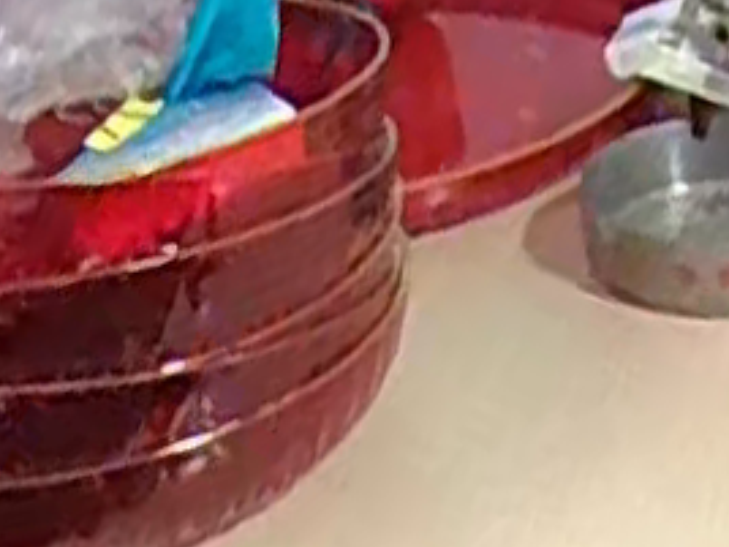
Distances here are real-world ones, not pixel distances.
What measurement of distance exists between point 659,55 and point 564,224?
9.5cm

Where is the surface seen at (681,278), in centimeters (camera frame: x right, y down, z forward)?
(10.2, 0.2, 59.9)

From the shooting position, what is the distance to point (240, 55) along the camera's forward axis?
1.964 feet

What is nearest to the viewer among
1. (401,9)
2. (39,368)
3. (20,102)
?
(39,368)

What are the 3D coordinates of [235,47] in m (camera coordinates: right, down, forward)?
(-0.041, -0.072, 0.599)

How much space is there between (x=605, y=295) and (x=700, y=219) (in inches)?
2.85

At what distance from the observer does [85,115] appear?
0.599 m

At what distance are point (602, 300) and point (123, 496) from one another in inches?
7.36

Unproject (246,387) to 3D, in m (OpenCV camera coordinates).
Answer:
(-0.031, 0.030, 0.500)

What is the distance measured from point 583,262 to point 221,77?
140 millimetres

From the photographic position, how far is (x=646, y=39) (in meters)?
0.694

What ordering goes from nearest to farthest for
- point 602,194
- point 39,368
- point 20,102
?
1. point 39,368
2. point 20,102
3. point 602,194

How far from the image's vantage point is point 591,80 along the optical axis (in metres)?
0.752

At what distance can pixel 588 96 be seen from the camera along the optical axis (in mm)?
757

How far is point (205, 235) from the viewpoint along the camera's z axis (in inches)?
18.67

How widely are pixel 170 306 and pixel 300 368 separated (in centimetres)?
5.0

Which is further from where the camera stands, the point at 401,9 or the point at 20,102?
the point at 401,9

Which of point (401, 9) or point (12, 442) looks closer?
point (12, 442)

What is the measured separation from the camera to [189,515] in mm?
510

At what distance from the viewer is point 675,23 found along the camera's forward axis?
70.1 centimetres

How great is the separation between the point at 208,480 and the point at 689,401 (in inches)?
6.64

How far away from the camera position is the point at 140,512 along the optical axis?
1.655 feet

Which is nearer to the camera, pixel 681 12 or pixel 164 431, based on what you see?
pixel 164 431
